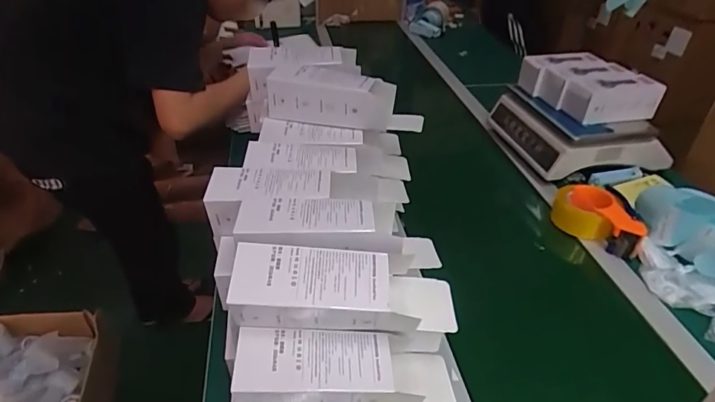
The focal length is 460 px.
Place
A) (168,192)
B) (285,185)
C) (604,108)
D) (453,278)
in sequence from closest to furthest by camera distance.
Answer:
(285,185), (604,108), (453,278), (168,192)

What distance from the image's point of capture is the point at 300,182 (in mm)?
604

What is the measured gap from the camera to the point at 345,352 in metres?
0.484

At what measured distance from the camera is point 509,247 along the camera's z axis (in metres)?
1.107

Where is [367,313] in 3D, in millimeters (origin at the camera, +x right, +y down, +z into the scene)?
(9, 111, 454)

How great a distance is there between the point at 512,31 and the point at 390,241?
67.00 inches

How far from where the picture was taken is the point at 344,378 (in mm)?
458

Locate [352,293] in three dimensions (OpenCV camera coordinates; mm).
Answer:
(-6, 91, 452)

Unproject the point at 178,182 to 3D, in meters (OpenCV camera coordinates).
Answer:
(-0.733, -0.076, 1.819)

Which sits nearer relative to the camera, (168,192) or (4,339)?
(4,339)

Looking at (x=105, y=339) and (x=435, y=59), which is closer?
(x=105, y=339)

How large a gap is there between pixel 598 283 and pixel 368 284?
0.736m

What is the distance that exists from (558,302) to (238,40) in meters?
1.101

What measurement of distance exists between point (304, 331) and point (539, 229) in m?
0.739

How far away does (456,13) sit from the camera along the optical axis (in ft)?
6.440

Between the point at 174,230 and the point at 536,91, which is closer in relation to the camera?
the point at 536,91

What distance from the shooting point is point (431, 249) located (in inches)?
23.49

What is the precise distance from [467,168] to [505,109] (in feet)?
0.621

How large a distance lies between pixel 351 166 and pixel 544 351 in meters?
0.730

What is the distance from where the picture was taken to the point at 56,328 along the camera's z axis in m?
1.153

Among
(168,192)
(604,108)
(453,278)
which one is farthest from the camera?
(168,192)

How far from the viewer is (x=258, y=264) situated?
0.466m

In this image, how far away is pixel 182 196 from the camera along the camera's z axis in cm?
189.9
